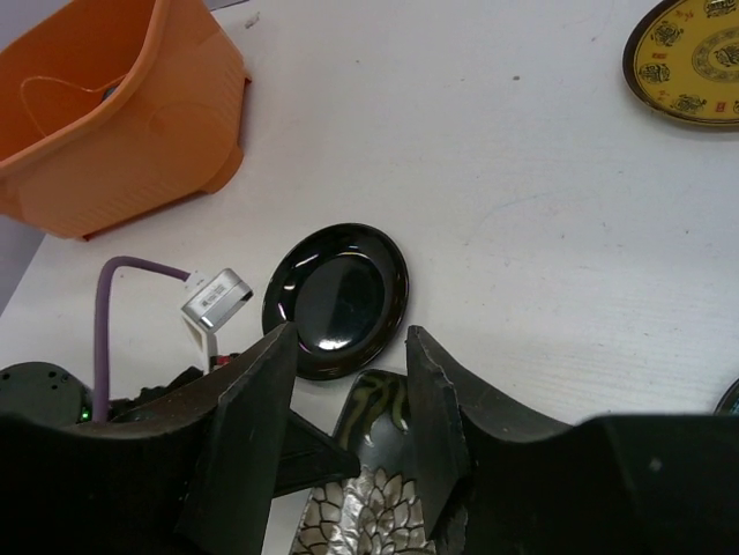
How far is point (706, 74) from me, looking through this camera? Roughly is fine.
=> Approximately 35 cm.
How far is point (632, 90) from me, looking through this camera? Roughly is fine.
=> Approximately 38 cm.
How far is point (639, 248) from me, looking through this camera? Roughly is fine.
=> Approximately 33 cm.
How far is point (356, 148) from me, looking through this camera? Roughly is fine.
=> Approximately 49 cm.
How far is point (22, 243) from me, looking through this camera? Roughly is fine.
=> Approximately 73 cm.
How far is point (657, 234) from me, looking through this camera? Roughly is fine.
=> Approximately 32 cm.
